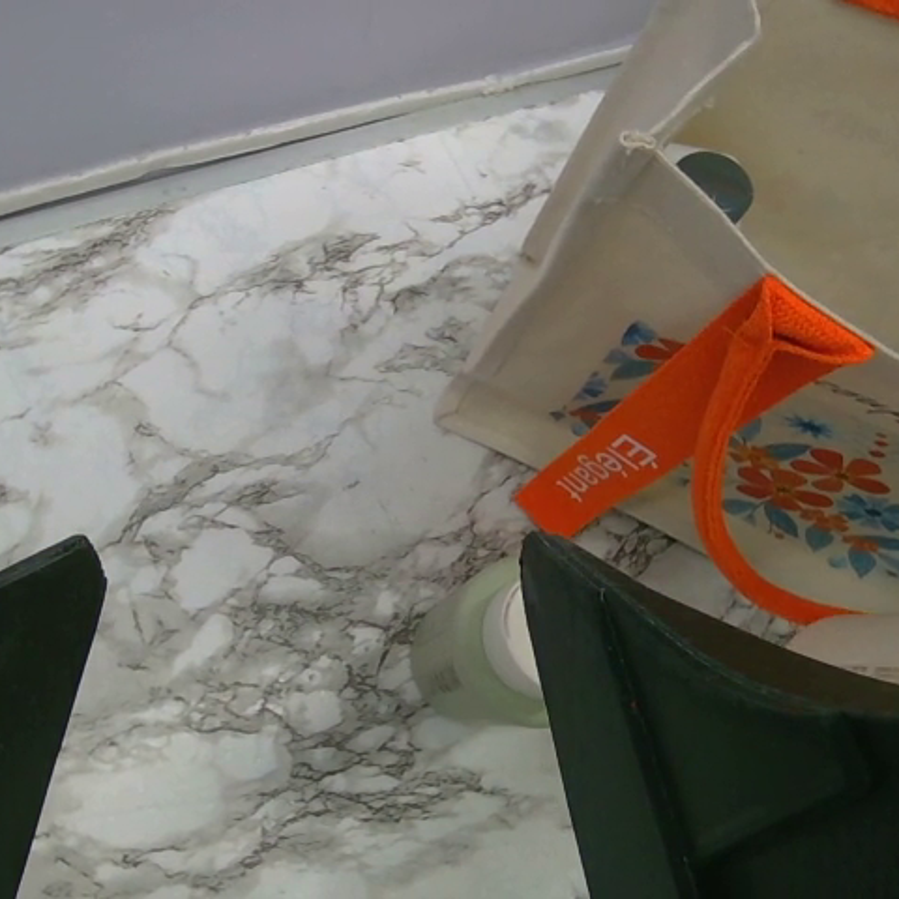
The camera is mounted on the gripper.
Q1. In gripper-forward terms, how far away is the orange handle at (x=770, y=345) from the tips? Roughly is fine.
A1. Approximately 9 centimeters

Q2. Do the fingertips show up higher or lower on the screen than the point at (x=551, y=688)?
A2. Higher

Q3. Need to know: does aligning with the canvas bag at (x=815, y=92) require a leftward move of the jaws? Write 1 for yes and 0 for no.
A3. 0

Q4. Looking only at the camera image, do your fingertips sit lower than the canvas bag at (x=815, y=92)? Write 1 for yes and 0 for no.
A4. 1

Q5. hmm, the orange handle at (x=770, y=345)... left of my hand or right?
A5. Right

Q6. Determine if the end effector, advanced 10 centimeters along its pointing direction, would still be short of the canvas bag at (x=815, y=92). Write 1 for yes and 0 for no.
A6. 1

